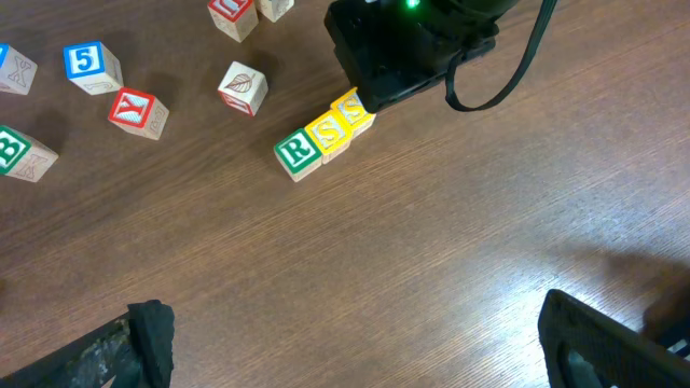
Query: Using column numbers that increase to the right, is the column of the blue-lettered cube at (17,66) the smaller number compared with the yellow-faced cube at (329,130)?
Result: yes
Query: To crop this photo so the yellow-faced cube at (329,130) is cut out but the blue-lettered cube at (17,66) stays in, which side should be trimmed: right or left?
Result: right
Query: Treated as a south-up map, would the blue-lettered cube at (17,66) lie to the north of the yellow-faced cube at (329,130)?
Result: no
